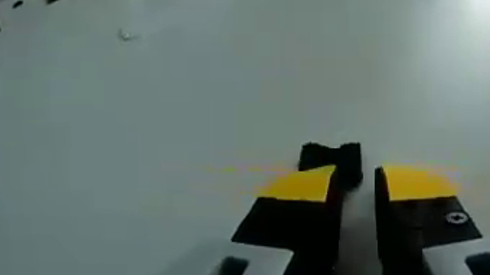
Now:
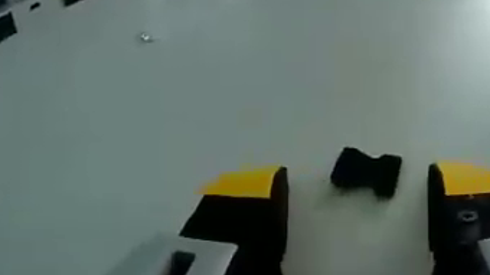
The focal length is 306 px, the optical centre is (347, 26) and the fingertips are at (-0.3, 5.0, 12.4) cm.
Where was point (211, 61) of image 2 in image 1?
[190, 57]
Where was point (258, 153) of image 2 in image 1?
[236, 148]
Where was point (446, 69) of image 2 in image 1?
[418, 66]
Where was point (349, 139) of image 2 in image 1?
[317, 132]
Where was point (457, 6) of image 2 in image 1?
[434, 4]
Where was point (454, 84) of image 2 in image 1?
[426, 80]
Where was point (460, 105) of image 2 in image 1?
[431, 102]
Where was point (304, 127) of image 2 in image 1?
[280, 122]
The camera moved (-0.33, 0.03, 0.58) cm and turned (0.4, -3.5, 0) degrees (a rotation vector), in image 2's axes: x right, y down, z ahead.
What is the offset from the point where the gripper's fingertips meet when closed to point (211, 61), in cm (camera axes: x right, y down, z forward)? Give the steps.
In image 1: (190, 57)
Lens distortion: too large to triangulate
Depth ≈ 22.7 cm
Right of the camera ≈ -10.9 cm
Down from the camera ≈ 2.8 cm
Offset = (right, down, depth) - fingertips = (-10.9, 2.8, 22.7) - (-0.3, 5.0, 12.4) = (-10.6, -2.2, 10.3) cm
Between the fingers? no
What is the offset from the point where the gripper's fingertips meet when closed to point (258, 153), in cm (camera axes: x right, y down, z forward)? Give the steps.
In image 1: (236, 148)
Lens distortion: too large to triangulate
Depth ≈ 13.6 cm
Right of the camera ≈ -4.3 cm
Down from the camera ≈ 6.2 cm
Offset = (right, down, depth) - fingertips = (-4.3, 6.2, 13.6) - (-0.3, 5.0, 12.4) = (-4.0, 1.2, 1.2) cm
Between the fingers? maybe
